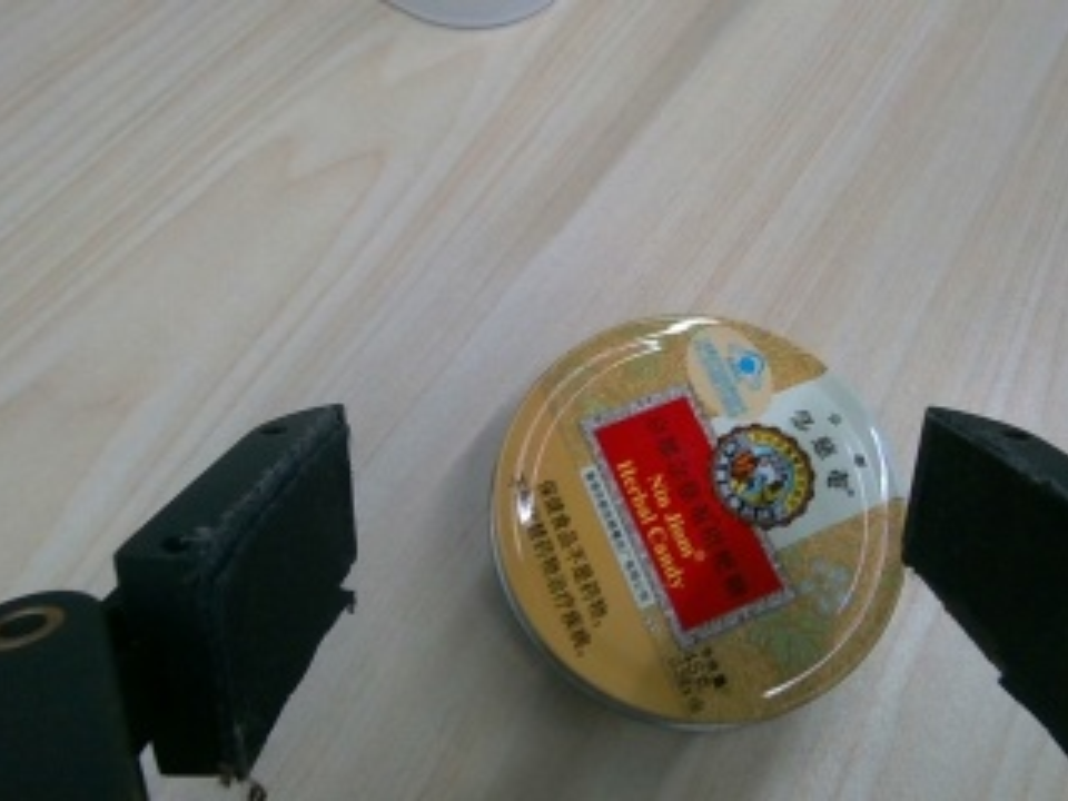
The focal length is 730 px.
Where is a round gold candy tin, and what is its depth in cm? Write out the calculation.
Position in the image: (699, 515)
Edge pixels: (697, 318), (697, 725)
Span in pixels = 725 - 318 = 407 px
True span ≈ 6.9 cm
Distance from the camera = focal length · true span / span in pixels = 730 · 6.9 / 407 = 12.4 cm
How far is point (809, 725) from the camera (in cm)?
13.1
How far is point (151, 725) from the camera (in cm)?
6.5
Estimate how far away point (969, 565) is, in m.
0.08
